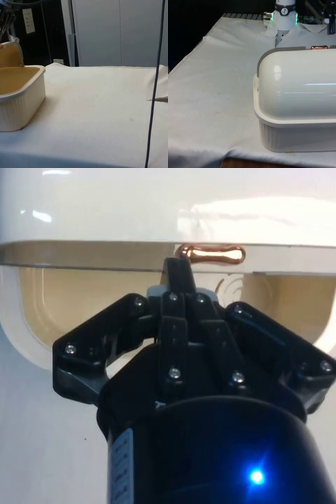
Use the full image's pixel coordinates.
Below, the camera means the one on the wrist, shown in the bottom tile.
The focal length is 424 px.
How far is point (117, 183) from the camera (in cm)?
27.9
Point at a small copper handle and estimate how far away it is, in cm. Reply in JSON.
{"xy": [212, 255], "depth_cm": 28.0}
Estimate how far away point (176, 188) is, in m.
0.279
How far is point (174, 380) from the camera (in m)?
0.132
